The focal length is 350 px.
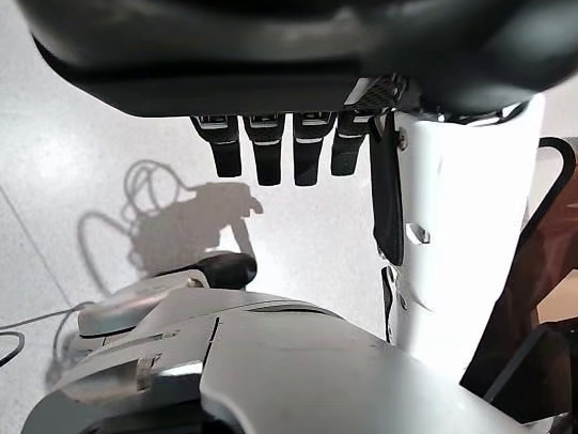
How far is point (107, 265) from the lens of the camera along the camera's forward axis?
53.0 cm

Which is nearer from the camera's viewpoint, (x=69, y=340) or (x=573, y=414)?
(x=573, y=414)

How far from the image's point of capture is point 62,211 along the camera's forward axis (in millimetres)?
526

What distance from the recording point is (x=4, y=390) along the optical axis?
0.50 m

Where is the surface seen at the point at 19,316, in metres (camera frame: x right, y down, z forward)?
(-0.400, 0.148, 0.509)

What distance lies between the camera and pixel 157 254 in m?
0.54

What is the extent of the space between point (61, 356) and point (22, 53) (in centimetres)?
47.5

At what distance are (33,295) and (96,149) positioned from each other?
24.0 cm

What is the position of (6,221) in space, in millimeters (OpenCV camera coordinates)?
(-425, 7, 513)

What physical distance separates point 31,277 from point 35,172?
15.9cm

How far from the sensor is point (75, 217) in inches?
20.80

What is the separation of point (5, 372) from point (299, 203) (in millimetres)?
510

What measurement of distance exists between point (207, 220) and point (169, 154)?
0.13m

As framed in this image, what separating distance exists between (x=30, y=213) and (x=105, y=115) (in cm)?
18.7

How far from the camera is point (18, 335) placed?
50.8cm

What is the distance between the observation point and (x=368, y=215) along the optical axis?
61.3cm

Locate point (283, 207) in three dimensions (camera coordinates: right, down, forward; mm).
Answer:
(-9, -15, 587)

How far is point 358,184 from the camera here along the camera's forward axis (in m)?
0.62

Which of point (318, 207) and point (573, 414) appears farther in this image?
point (318, 207)

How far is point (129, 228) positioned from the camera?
0.54 meters
